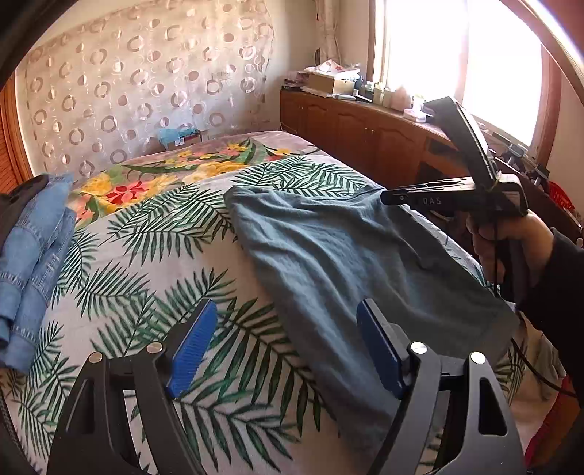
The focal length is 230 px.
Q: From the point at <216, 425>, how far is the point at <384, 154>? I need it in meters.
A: 1.433 meters
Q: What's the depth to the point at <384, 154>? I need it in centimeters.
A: 119.6 centimeters
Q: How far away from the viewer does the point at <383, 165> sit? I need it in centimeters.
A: 124.1 centimeters
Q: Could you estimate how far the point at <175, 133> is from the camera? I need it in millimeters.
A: 1481 millimeters
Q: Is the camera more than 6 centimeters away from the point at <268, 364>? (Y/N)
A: Y
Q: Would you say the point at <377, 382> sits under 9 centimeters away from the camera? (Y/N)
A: N
